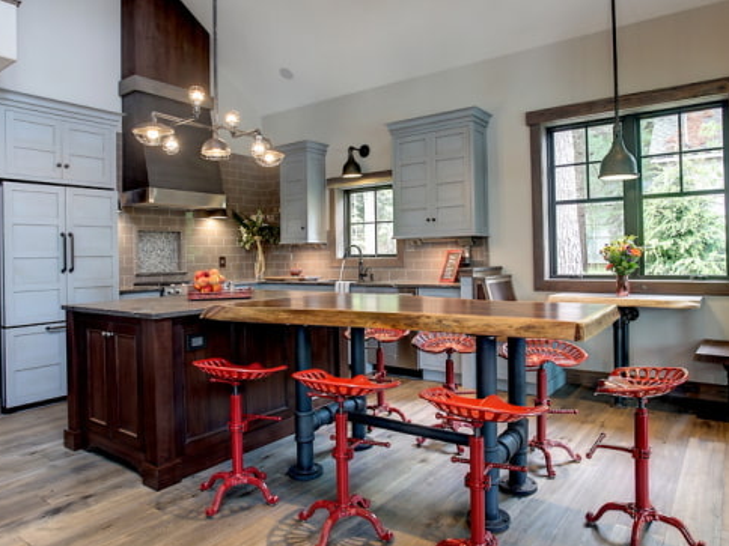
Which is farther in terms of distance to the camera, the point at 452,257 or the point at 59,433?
the point at 452,257

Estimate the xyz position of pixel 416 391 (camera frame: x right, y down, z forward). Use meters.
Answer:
(0.46, 1.05, 4.60)

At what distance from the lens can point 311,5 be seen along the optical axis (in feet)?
17.3

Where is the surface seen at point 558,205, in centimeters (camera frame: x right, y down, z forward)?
(181, -63, 486)

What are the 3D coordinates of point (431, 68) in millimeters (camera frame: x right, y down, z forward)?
(699, -2111, 5407)

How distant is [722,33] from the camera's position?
3.94 meters

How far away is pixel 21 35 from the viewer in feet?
14.9

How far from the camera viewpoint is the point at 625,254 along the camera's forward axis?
4058 mm

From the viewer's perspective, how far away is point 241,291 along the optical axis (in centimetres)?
358

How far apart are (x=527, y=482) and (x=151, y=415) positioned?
197cm

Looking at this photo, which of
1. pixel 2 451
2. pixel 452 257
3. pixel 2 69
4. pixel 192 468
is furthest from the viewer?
pixel 452 257

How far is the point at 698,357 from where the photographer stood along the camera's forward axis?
358 cm

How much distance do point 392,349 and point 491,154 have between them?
219 centimetres

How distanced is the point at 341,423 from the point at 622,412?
8.76ft

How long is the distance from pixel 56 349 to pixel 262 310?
3029 mm

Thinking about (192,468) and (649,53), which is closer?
(192,468)

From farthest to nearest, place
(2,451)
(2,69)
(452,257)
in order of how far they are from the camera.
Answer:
(452,257) → (2,69) → (2,451)

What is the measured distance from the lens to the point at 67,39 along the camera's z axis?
4.90m

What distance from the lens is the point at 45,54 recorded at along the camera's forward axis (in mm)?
4700

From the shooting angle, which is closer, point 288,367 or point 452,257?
point 288,367

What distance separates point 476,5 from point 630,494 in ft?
13.3

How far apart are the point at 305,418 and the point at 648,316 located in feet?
10.1

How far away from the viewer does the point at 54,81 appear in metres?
4.78
